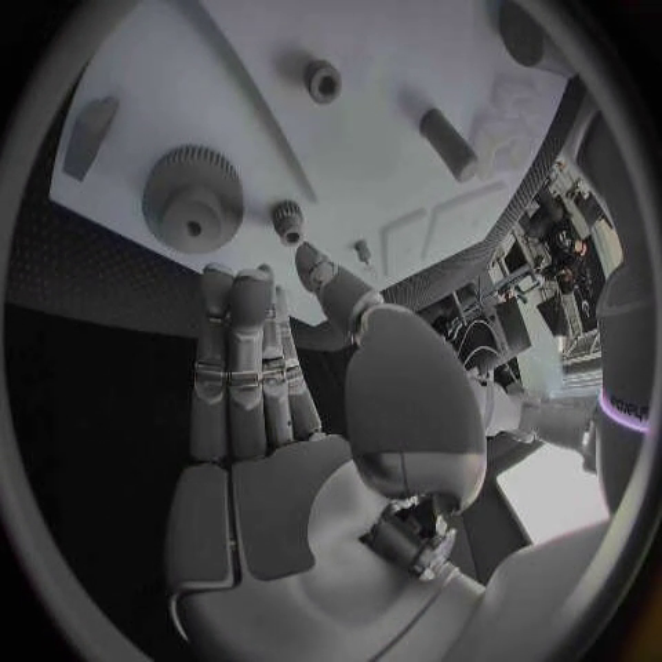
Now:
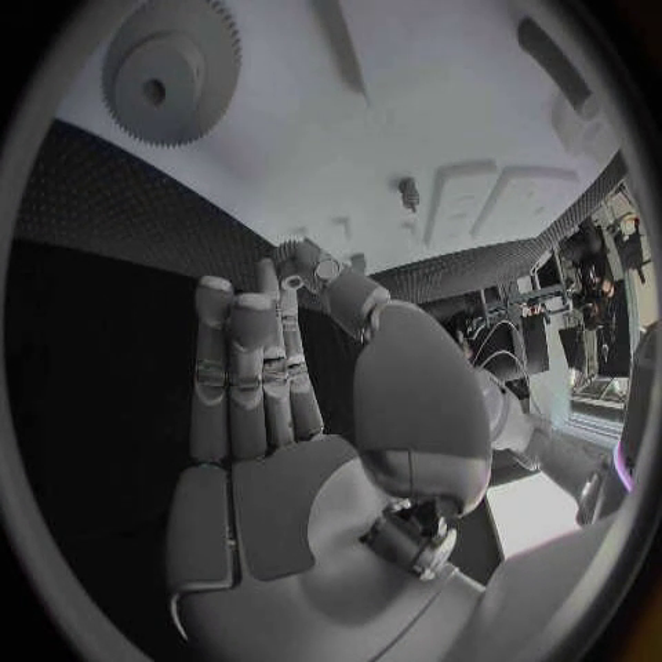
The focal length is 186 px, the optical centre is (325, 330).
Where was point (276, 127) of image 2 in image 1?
[265, 233]
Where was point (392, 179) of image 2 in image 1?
[349, 244]
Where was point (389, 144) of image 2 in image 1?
[342, 225]
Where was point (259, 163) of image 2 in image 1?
[254, 255]
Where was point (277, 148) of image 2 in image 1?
[266, 245]
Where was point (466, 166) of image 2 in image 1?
[403, 218]
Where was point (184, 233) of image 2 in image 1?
[194, 307]
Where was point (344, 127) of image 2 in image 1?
[310, 224]
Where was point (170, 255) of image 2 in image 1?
[180, 325]
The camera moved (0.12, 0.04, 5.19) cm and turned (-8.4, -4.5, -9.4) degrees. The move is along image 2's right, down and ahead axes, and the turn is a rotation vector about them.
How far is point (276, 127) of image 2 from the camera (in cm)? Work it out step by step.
In image 1: (265, 233)
Lens distortion: too large to triangulate
Estimated depth ≈ 7.4 cm
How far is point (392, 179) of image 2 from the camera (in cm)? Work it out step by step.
In image 1: (349, 244)
Lens distortion: too large to triangulate
Estimated depth ≈ 11.9 cm
